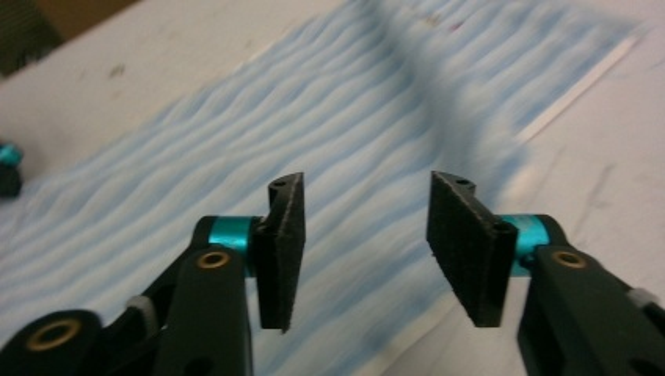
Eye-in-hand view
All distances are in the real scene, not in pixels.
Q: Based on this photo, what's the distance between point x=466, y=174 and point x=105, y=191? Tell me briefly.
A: Straight line: 23.0 cm.
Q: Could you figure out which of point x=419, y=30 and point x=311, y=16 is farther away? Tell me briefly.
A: Point x=311, y=16.
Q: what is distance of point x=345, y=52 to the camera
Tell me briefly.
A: Around 26.8 cm.
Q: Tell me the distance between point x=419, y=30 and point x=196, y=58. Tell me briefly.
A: Close to 21.0 cm.
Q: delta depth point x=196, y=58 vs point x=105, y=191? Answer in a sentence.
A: Depth difference is 9.8 cm.
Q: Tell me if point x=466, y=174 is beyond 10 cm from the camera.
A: yes
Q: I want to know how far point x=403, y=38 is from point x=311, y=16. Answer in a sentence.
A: The distance is about 11.2 cm.
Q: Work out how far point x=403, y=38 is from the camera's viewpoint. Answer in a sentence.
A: I'd estimate 26.0 cm.
